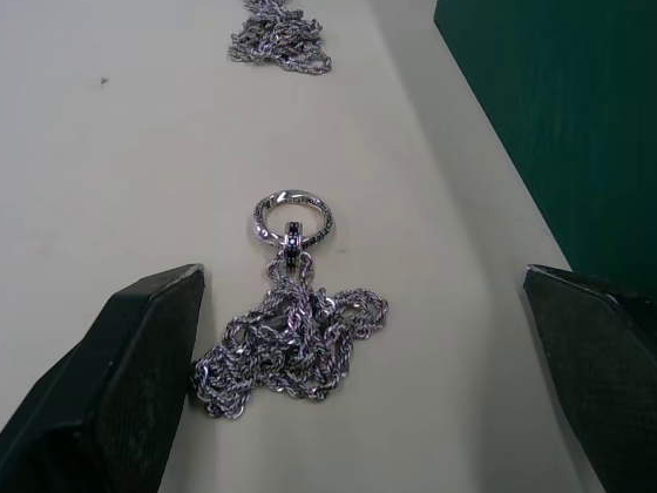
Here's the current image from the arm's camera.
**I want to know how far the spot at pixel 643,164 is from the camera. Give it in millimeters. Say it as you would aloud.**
Eighty-seven millimetres.

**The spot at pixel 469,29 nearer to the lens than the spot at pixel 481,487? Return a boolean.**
False

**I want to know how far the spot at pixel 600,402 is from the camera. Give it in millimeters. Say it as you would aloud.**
Seventy-four millimetres.

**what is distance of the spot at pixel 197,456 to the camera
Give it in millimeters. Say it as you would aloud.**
Eighty-seven millimetres.

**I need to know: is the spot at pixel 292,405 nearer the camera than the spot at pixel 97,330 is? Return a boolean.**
False

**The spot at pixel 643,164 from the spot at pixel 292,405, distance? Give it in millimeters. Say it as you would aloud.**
Eighty-two millimetres.

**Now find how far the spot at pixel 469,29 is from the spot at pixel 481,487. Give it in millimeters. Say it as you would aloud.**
One hundred thirty-four millimetres.

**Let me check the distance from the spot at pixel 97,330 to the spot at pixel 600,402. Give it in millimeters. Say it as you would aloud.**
Seventy-nine millimetres.

